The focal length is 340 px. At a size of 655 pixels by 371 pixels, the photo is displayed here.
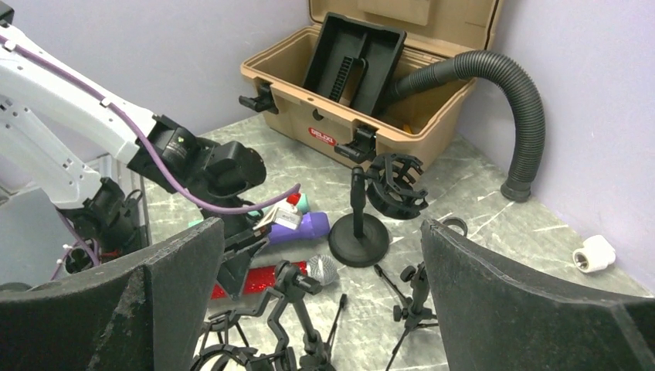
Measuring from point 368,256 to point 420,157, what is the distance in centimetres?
20.0

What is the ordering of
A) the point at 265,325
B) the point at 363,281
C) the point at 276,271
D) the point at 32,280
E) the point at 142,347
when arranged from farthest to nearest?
the point at 32,280 → the point at 363,281 → the point at 265,325 → the point at 276,271 → the point at 142,347

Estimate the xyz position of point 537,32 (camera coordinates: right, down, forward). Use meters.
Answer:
(0.331, -0.246, 0.540)

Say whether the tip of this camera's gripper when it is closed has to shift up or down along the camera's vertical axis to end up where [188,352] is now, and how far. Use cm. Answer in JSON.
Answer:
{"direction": "down", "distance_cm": 3.9}

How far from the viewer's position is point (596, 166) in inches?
20.86

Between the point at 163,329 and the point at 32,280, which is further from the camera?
the point at 32,280

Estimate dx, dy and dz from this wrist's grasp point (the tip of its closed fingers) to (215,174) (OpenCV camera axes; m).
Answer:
(-0.153, -0.032, 0.301)

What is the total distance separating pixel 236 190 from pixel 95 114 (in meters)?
0.188

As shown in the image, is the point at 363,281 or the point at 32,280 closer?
the point at 363,281

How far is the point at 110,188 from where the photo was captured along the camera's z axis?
571 millimetres

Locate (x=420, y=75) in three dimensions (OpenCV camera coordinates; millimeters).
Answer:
(172, -215, 662)

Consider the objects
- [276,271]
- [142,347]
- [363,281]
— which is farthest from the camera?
[363,281]

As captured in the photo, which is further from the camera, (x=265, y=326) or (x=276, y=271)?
(x=265, y=326)

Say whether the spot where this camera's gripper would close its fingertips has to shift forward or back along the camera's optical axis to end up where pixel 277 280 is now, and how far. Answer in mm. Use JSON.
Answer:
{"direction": "forward", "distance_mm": 96}

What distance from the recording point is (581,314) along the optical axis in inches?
2.02

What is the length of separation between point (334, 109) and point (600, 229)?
0.499 metres

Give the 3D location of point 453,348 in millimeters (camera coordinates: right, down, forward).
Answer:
(39, 53, 108)

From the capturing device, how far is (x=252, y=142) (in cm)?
82.9

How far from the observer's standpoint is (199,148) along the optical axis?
47.2 cm

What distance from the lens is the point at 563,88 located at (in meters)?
0.533

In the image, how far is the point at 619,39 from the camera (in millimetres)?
441

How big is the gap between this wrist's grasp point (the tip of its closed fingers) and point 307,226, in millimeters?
456

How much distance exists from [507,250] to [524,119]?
8.99 inches

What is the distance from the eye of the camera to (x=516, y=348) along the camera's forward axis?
0.070 m

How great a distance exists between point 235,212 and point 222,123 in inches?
21.21

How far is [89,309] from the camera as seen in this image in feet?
0.226

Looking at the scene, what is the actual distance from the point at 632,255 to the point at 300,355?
0.547 metres
